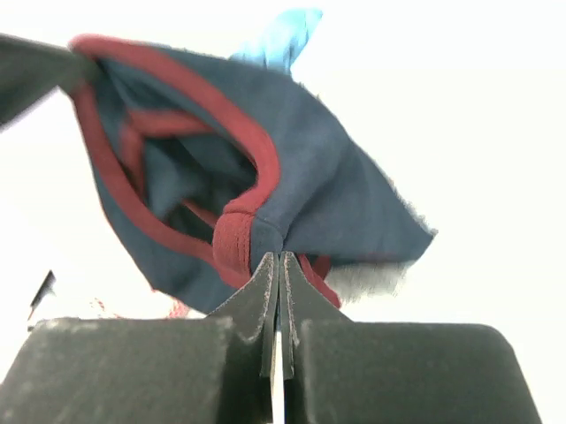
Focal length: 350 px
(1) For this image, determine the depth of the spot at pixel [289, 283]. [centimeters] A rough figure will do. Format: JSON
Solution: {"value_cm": 10}
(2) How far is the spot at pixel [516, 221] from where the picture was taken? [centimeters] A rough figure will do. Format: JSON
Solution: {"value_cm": 38}
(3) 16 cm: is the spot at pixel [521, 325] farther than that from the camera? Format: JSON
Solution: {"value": true}
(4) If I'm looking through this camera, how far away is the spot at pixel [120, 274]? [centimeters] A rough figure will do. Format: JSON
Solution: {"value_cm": 53}
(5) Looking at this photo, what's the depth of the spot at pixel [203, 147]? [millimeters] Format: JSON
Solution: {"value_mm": 256}
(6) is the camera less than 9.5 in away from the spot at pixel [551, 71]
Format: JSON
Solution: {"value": false}
